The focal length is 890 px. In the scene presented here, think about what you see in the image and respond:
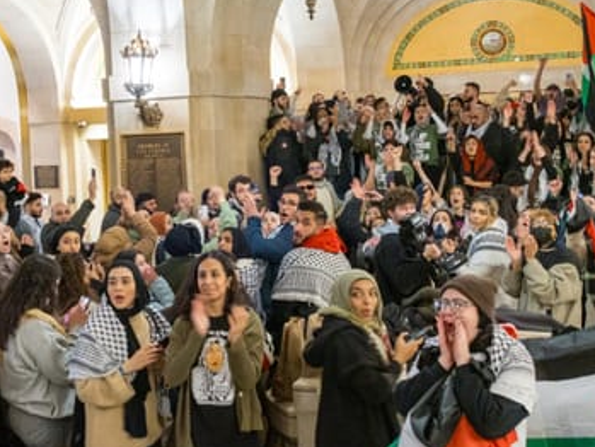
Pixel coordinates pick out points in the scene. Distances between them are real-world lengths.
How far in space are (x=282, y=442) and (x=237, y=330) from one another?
2.92 feet

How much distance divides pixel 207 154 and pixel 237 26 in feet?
5.25

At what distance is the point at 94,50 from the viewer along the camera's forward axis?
19.3 m

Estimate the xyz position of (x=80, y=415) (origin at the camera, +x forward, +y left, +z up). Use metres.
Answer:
(4.62, 1.12, -0.99)

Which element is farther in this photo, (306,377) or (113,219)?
(113,219)

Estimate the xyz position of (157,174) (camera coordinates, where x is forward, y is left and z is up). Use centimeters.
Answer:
(1045, 166, 58)

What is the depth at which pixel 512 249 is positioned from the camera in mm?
5338

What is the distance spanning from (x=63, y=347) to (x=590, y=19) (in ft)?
23.4

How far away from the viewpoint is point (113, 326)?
13.3 ft

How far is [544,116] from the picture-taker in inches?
384

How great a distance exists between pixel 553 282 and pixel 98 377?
285 cm

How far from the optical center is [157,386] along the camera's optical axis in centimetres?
434

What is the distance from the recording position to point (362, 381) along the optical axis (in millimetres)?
3540

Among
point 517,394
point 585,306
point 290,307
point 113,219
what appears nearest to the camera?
point 517,394

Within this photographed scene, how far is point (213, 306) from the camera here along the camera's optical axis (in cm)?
393

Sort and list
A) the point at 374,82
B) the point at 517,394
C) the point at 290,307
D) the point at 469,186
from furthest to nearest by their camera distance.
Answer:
the point at 374,82
the point at 469,186
the point at 290,307
the point at 517,394

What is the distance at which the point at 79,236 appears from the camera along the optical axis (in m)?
5.56

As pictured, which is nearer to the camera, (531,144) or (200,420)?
(200,420)

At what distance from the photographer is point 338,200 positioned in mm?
9128

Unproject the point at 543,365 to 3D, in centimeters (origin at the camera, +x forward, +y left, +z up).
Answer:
(392, -107, -62)

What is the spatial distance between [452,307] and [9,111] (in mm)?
18369

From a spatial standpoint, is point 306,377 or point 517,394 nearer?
point 517,394

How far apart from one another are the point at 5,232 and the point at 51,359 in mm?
1513
